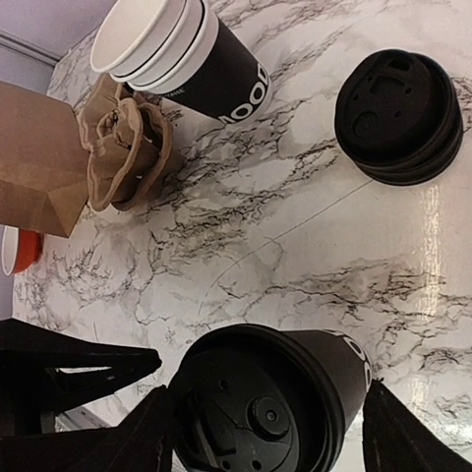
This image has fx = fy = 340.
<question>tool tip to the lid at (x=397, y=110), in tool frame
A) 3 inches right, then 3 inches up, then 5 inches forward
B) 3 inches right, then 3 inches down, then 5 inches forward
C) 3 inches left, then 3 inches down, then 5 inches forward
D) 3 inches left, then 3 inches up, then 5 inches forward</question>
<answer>A) 3 inches right, then 3 inches up, then 5 inches forward</answer>
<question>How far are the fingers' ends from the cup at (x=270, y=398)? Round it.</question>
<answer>1 inch</answer>
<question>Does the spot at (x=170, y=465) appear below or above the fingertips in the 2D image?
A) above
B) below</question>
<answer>B) below</answer>
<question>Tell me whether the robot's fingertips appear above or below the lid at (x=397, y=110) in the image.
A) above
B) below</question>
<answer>B) below</answer>
